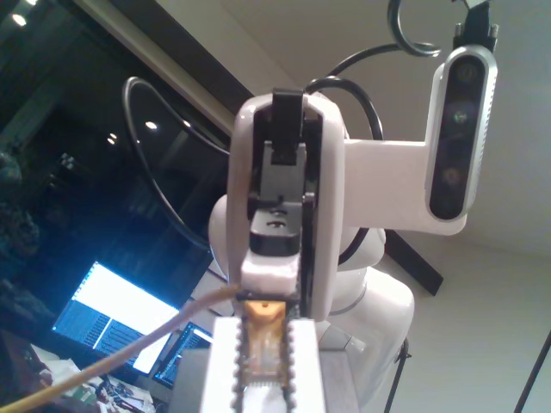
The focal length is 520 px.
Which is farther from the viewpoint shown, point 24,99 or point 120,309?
point 24,99

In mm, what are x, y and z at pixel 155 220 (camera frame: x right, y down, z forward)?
(-797, 68, 3461)

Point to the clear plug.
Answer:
(263,344)

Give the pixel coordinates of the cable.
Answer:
[129,348]

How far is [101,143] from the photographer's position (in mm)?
3258

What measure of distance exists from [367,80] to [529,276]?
1739mm

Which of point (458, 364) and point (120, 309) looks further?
point (458, 364)

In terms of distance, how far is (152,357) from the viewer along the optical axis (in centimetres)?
242.2

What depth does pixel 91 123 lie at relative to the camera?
3.215m

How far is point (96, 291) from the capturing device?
2331mm

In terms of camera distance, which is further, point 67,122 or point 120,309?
point 67,122

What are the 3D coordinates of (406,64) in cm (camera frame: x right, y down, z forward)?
(60.9, -68.3, 246.7)

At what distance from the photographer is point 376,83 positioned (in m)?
2.695

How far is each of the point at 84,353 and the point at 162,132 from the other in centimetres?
158.5

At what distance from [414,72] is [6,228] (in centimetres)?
234.4

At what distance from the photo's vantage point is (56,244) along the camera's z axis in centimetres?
312.7

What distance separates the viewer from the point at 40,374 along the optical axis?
6.400 ft

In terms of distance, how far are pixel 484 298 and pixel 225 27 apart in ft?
7.880

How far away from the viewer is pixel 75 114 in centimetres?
315.9
